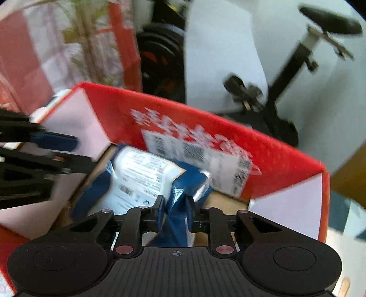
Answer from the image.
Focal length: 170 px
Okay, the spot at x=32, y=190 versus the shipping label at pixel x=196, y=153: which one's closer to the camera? The spot at x=32, y=190 is closer to the camera.
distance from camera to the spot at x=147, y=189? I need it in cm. It's about 16.7 cm away.
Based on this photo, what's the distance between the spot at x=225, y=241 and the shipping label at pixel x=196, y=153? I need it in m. Around 0.125 m, point to point.
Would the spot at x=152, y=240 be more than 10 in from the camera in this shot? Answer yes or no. No.
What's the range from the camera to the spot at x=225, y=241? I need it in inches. It's roughly 2.6 in from the lens.
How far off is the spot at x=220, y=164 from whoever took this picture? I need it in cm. Its depth is about 17.7 cm.
